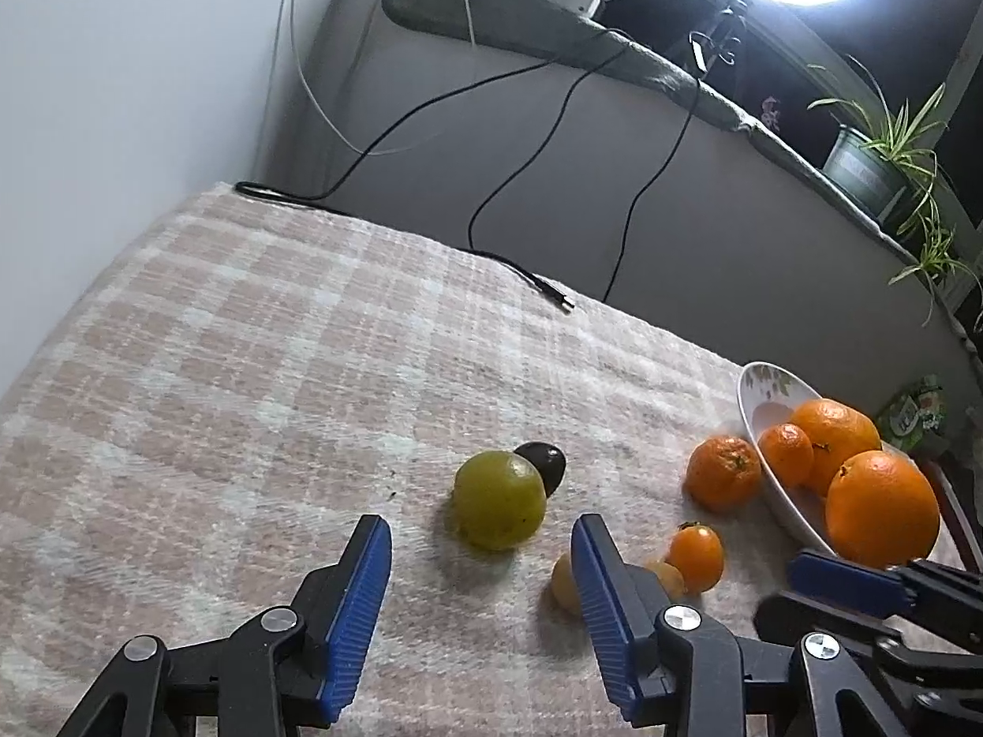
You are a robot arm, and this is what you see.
Q: Any green fruit in view?
A: yes
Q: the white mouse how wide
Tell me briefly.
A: This photo doesn't show any white mouse.
